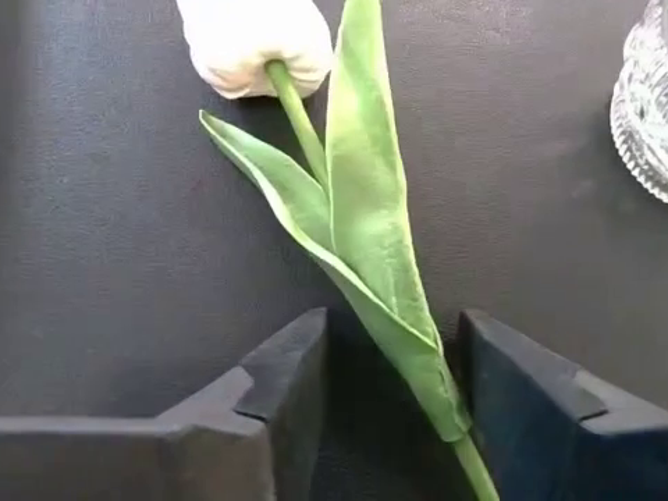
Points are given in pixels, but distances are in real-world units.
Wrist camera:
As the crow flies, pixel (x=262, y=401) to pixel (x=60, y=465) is 3.0 centimetres.
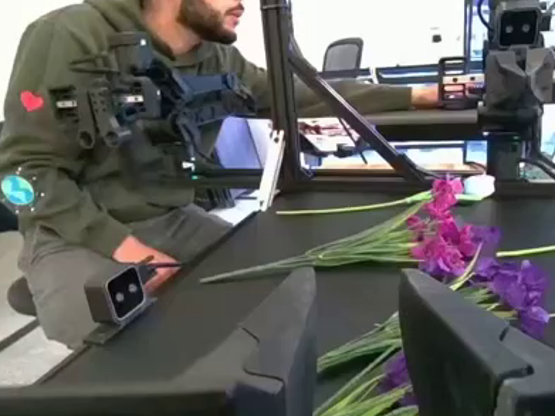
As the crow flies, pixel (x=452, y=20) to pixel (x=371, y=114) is 214.1 centimetres.
